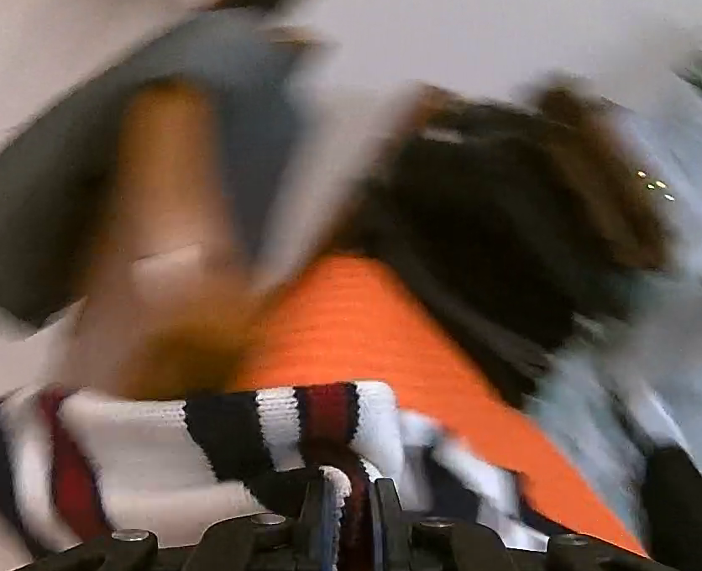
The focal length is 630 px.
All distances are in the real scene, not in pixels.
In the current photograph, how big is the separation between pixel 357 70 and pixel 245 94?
40.56 inches

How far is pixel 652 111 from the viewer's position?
1071mm

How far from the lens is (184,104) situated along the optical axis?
24.4 centimetres

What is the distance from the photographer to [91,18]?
7.675 feet

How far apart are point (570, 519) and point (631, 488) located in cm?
33.8

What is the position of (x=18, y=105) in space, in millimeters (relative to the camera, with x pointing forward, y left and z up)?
(1623, 972, 550)

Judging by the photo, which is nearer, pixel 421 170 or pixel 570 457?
pixel 421 170

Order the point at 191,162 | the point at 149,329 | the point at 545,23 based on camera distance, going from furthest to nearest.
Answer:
1. the point at 545,23
2. the point at 191,162
3. the point at 149,329

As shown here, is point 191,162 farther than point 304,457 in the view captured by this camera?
Yes

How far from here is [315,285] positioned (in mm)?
535

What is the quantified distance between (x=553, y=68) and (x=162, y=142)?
1144mm

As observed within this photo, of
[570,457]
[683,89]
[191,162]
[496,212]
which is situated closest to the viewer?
[191,162]

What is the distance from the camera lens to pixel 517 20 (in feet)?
3.80

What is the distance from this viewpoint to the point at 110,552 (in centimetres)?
8.4

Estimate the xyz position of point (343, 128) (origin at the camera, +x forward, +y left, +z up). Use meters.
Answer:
(1.309, 0.017, 0.334)

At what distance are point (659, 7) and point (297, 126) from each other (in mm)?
1064

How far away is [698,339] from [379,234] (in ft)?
2.38

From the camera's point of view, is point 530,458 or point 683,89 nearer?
point 530,458

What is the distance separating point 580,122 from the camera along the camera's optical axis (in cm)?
52.9

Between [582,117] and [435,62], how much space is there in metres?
0.76

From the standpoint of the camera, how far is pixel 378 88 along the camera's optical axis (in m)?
1.26

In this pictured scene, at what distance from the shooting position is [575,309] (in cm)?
59.0

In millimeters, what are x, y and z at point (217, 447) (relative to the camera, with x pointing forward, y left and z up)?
(151, 34, -40)
